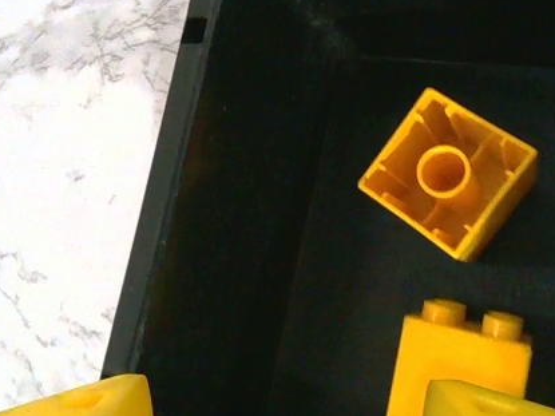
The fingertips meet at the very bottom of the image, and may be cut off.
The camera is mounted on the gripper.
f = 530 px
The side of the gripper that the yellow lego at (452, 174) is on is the right.
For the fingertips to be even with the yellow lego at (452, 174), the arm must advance 6 cm.
